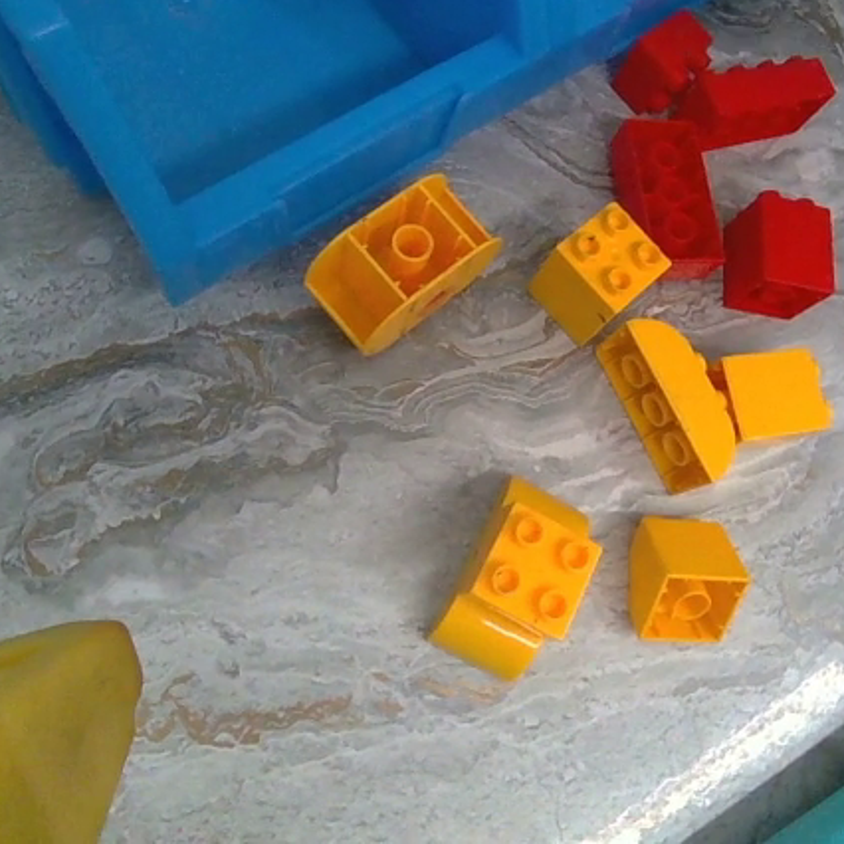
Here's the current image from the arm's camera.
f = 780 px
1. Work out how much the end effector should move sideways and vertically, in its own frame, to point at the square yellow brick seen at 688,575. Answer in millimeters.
Right by 56 mm and down by 100 mm.
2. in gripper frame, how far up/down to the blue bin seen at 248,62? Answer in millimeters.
Up by 50 mm.
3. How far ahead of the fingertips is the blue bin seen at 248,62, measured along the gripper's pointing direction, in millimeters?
251 mm.
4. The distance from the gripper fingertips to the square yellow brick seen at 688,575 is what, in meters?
0.175 m.
